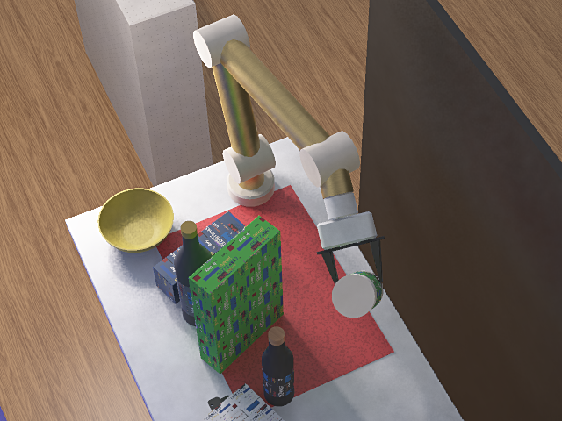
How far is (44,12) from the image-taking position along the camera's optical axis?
4.271 m

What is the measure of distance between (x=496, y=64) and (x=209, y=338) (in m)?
2.104

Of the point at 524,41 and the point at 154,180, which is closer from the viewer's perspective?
the point at 154,180

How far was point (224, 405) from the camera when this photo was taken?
92.37 inches

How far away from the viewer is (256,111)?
398.6cm

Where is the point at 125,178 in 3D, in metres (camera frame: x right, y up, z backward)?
(-0.492, 0.101, -3.836)

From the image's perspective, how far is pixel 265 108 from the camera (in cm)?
233.0

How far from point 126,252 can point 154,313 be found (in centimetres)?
14.7

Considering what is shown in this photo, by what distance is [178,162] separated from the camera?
145.13 inches

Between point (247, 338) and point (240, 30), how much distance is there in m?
0.607

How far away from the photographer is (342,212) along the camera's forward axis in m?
2.258

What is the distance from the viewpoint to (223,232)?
8.257 feet

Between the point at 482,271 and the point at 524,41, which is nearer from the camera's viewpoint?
the point at 482,271

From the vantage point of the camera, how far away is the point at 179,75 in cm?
339.2

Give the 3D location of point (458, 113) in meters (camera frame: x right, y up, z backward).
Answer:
(0.339, 0.185, -2.318)

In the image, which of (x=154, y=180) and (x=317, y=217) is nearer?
(x=317, y=217)

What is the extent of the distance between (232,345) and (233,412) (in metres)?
0.130
